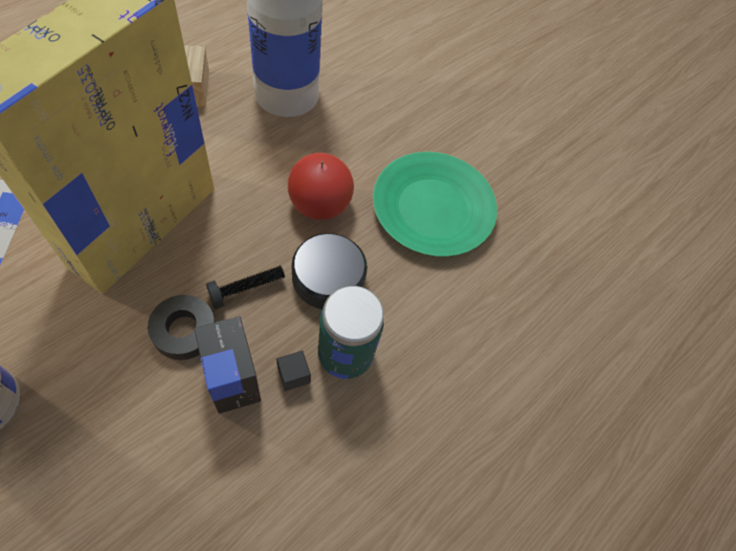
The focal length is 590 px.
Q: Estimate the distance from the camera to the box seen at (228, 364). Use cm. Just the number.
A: 53.9
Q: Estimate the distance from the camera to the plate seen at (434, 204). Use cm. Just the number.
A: 74.7
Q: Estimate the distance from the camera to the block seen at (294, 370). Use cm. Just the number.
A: 60.1
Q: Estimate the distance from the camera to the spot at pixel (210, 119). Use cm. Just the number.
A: 77.9
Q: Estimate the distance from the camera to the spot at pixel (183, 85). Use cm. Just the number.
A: 56.5
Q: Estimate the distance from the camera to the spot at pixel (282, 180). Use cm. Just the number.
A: 74.5
